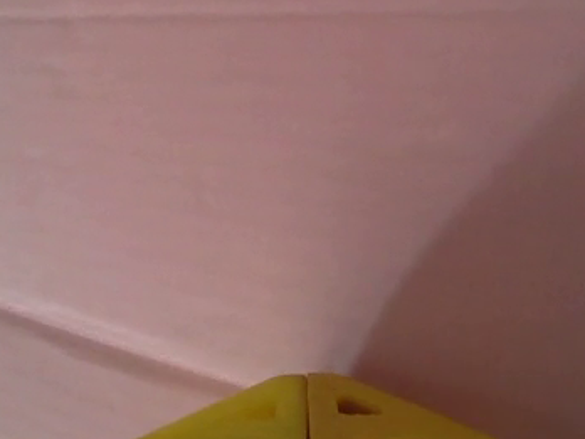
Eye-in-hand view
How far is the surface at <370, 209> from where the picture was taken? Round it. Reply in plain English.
The camera's distance to the surface at <370, 209> comes out to 9cm.

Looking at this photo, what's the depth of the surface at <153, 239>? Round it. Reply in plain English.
The z-distance from the camera to the surface at <153, 239> is 11cm.

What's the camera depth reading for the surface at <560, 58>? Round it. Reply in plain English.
From the lens, the surface at <560, 58> is about 7cm away.

